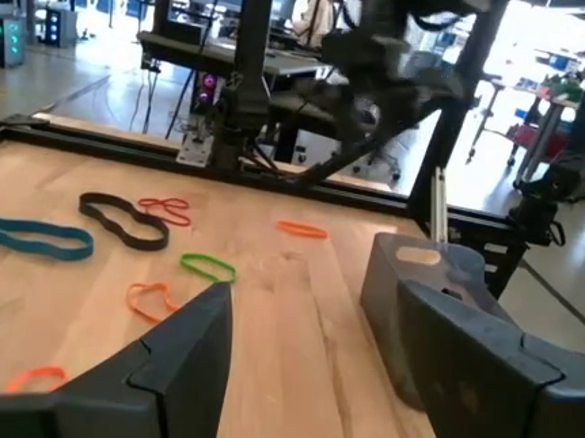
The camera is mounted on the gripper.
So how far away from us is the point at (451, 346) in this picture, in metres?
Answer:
Somewhere near 0.080 m.
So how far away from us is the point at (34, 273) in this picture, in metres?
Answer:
Somewhere near 0.421 m.
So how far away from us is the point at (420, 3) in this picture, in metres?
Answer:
Somewhere near 0.437 m.
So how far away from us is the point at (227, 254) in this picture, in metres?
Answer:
Somewhere near 0.546 m.
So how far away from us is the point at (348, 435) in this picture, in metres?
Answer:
Somewhere near 0.346 m.
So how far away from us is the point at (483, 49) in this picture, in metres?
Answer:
Somewhere near 0.699 m.
